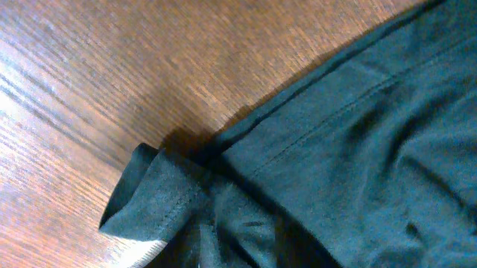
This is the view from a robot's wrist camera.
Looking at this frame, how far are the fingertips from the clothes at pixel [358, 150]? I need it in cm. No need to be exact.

Approximately 8 cm.

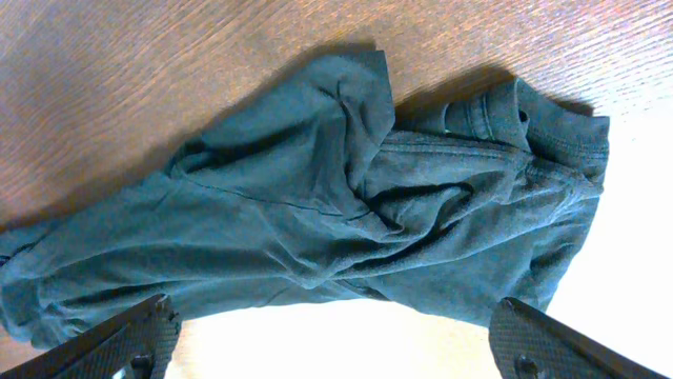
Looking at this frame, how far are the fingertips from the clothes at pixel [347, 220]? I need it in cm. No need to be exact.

Approximately 13 cm.

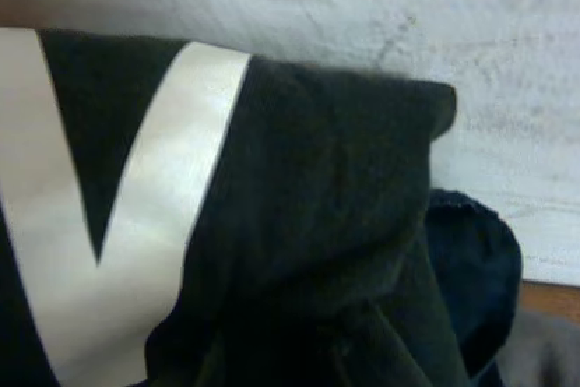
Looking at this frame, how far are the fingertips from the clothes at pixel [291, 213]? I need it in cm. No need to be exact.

Approximately 3 cm.

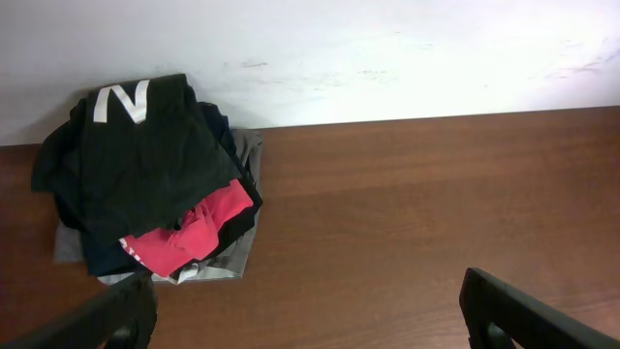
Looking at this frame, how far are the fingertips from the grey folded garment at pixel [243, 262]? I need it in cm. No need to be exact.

Approximately 43 cm.

